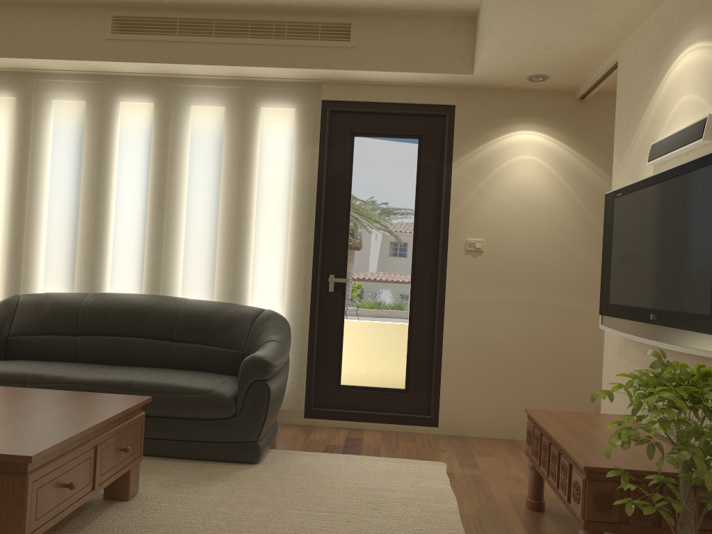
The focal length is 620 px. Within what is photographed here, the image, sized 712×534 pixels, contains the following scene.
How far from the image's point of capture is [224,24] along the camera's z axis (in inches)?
178

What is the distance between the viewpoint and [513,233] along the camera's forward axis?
4.59 metres

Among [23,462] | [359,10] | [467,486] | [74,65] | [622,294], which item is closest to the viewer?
[23,462]

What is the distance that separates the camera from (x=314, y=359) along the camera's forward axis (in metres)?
4.65

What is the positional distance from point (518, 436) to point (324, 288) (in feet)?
5.94

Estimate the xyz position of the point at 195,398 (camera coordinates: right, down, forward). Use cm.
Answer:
(-94, 77, 363)

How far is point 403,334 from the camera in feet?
15.4

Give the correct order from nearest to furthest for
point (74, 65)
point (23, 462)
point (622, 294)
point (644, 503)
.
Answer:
1. point (644, 503)
2. point (23, 462)
3. point (622, 294)
4. point (74, 65)

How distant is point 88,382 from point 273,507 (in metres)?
1.46

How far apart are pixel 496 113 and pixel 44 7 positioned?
342cm

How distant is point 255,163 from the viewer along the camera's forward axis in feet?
15.4

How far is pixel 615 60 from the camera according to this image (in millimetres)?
3782

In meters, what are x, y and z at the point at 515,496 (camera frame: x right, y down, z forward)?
(0.87, 1.24, 3.35)

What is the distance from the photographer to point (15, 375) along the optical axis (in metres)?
3.72

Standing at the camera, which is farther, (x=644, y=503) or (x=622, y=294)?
(x=622, y=294)

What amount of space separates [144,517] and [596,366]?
129 inches

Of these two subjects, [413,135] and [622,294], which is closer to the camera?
[622,294]

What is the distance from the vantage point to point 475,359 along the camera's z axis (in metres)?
4.59

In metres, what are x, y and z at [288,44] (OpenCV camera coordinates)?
(-0.48, -1.58, 4.40)

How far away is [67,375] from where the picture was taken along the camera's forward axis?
373cm

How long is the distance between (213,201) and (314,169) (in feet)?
2.65

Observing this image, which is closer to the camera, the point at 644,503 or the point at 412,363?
the point at 644,503

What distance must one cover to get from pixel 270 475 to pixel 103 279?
224 centimetres
